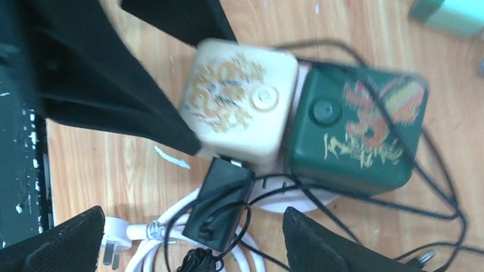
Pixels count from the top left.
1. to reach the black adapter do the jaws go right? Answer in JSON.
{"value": true}
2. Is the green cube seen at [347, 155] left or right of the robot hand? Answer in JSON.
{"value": "right"}
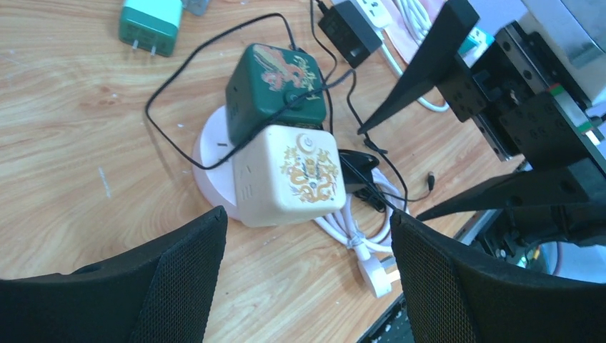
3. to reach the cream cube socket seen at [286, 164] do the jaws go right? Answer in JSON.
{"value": false}
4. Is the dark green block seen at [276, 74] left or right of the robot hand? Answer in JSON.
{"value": "left"}
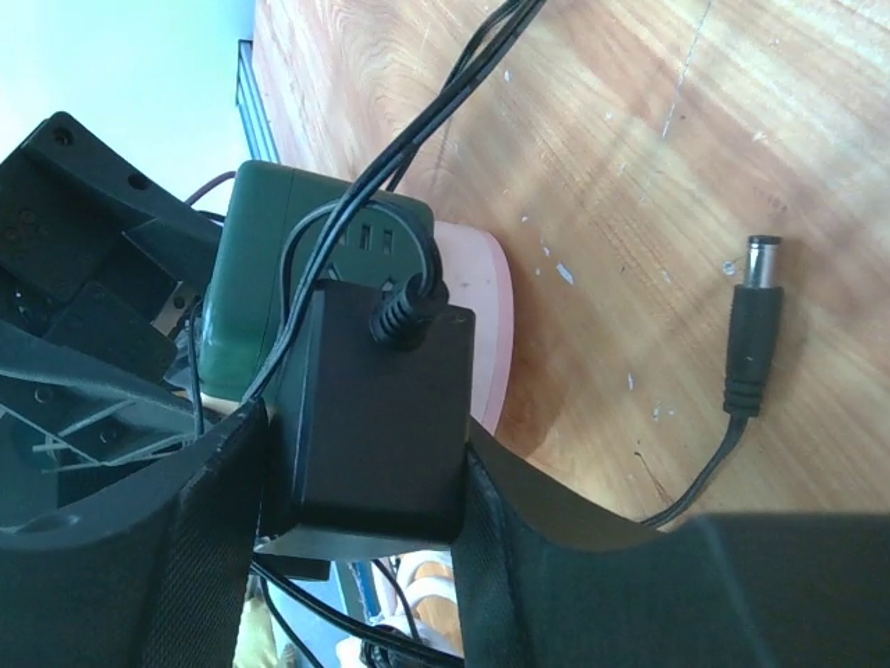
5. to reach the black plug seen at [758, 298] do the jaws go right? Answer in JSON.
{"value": true}
